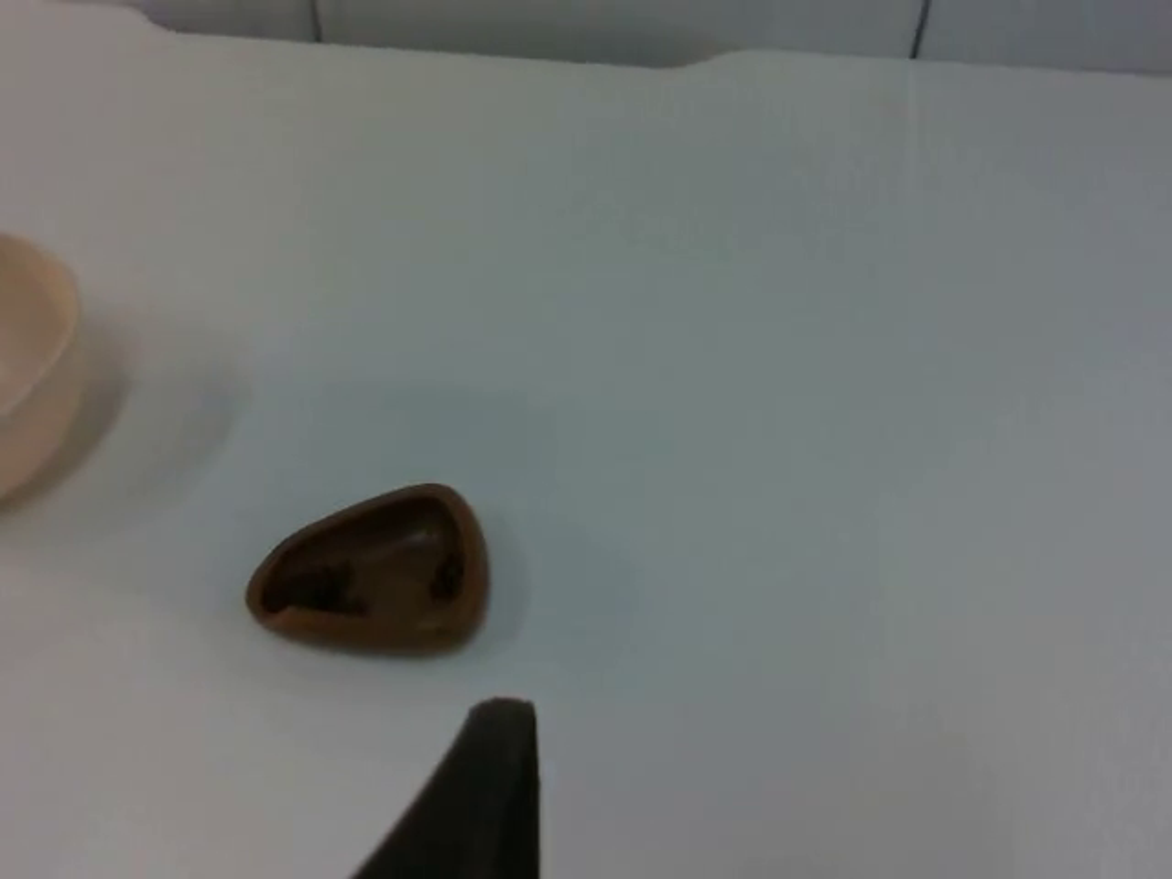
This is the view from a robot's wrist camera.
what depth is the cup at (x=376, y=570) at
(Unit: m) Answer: Roughly 0.463 m
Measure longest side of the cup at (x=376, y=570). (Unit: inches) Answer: Roughly 3.7 in
